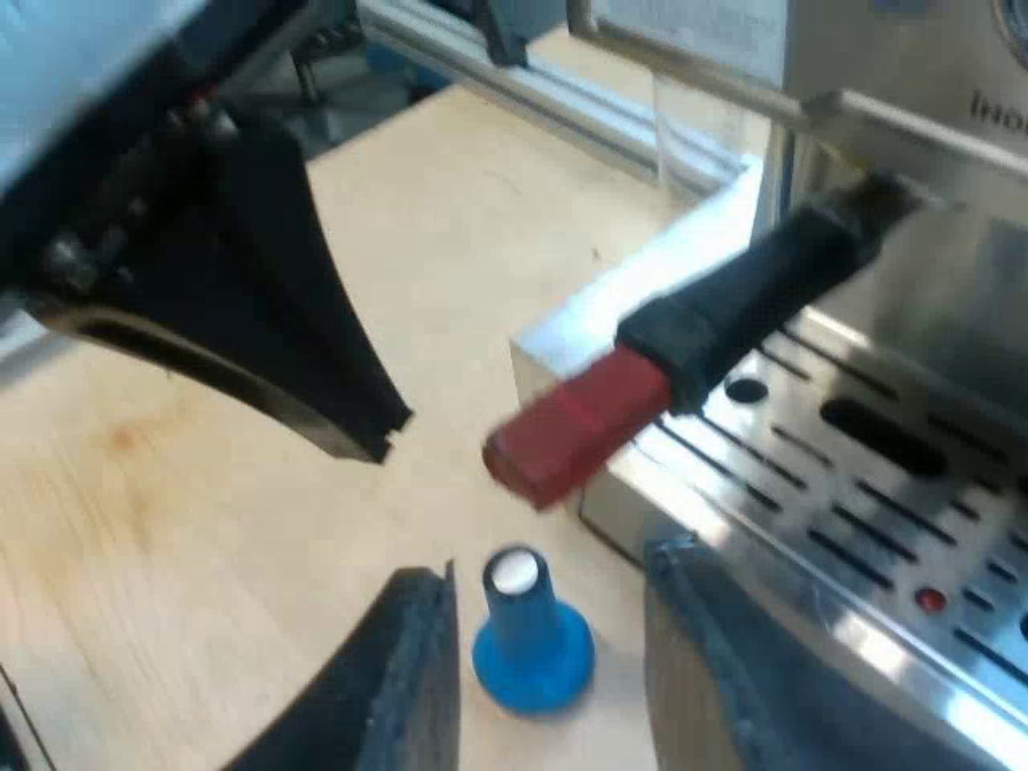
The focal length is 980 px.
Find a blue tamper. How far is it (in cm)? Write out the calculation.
Location: (529, 633)
Opposite edges: (479, 630), (590, 630)
Apparent size = 590 - 479 = 111 px
Real size ≈ 4.6 cm
Depth = focal length × real size / apparent size = 980 × 4.6 / 111 = 40.6 cm
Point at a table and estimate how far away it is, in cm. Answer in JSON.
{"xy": [145, 530], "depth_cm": 48.1}
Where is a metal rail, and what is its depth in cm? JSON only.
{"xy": [529, 81], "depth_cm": 67.6}
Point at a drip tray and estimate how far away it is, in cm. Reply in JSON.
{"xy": [866, 498], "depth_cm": 38.2}
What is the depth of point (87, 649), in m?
0.44
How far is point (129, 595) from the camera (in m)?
0.46
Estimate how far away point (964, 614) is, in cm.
34.6
